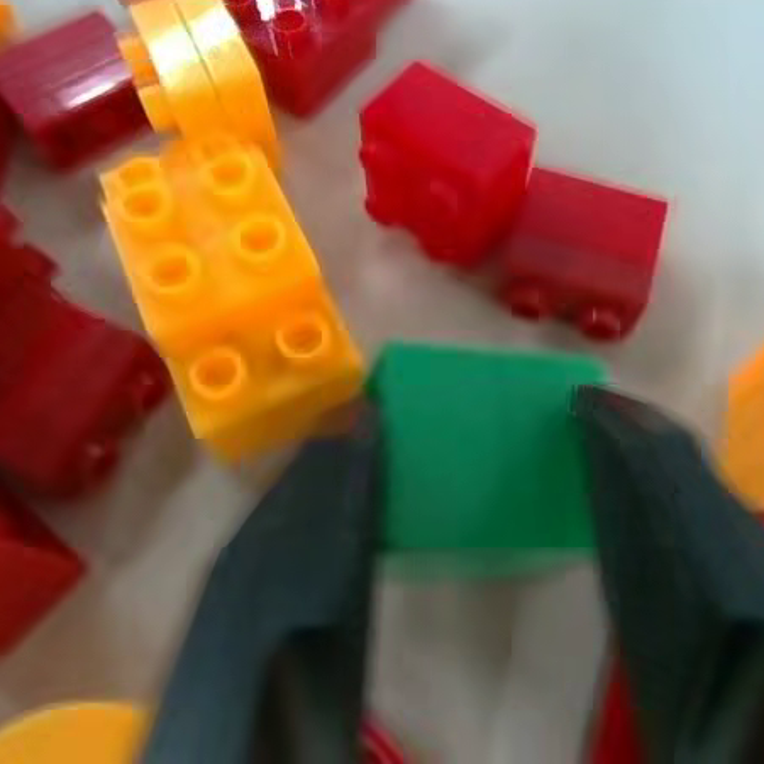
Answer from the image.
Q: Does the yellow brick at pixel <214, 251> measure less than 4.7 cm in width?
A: yes
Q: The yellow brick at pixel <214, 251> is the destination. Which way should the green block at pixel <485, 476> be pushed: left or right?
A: left
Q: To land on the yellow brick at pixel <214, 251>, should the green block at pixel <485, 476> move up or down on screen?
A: up
